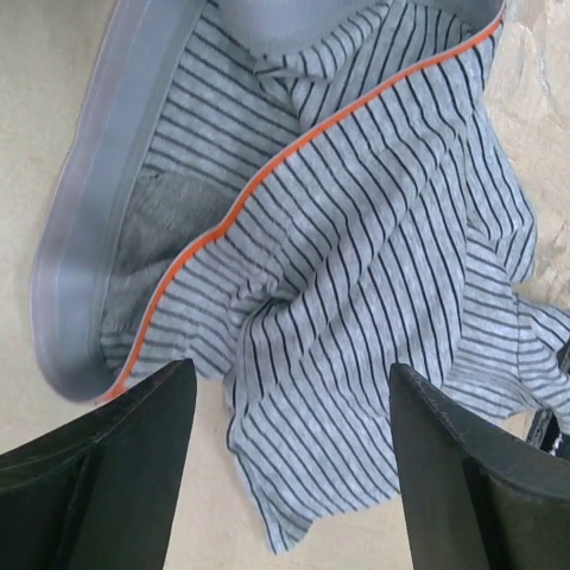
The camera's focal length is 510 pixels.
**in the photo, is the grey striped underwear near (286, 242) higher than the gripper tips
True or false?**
true

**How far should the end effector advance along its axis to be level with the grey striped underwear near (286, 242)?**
2.7 inches

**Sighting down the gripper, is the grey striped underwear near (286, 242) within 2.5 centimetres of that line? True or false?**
true

